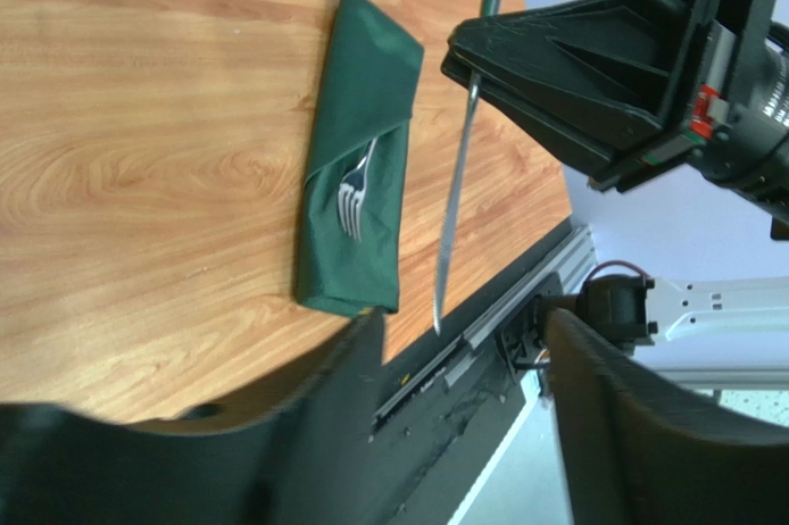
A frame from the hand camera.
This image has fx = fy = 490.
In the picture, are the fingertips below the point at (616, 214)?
Yes.

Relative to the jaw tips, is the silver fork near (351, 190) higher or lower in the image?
The silver fork near (351, 190) is higher in the image.

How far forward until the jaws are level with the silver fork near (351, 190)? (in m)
Roughly 0.19 m ahead of the tips.

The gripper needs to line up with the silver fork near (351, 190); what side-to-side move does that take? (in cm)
Looks like 9 cm left.

